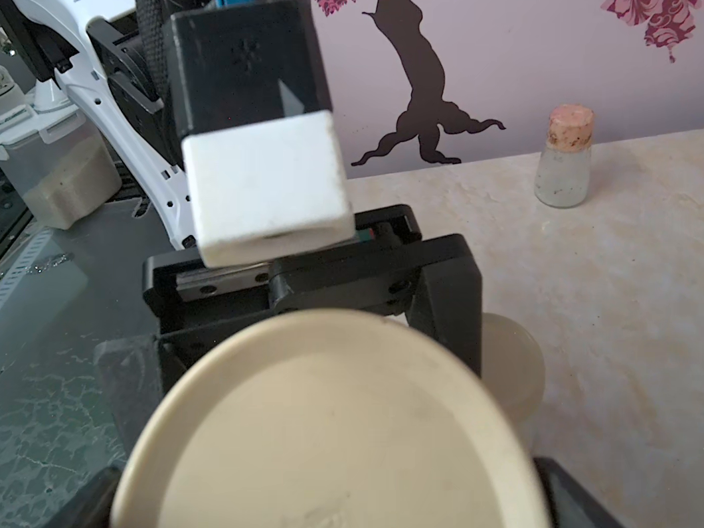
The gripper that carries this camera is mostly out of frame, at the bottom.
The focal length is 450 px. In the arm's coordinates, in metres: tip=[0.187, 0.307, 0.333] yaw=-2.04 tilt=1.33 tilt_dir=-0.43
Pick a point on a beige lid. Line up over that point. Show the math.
Beige lid: pixel (331, 507)
Going straight down, the gripper lands at: (333, 490)
Error right in the image ≈ 0.002 m
Error up in the image ≈ -0.009 m
Image right, in the arm's axes = (cos(yaw), sin(yaw)) = (cos(-2.04), sin(-2.04)) = (-0.452, -0.892)
Image up, in the arm's axes = (-sin(yaw), cos(yaw)) = (0.892, -0.452)
Move = error right × image right + error up × image up = 0.002 × (-0.452, -0.892) + (-0.009) × (0.892, -0.452) = (-0.009, 0.002) m
Goal = tip + move = (0.187, 0.307) + (-0.009, 0.002) = (0.178, 0.309) m
Length of the move = √((-0.009)² + 0.002²) = 0.009 m
Lined up before the move (within 0.02 m)? 0.009 < 0.02, so yes
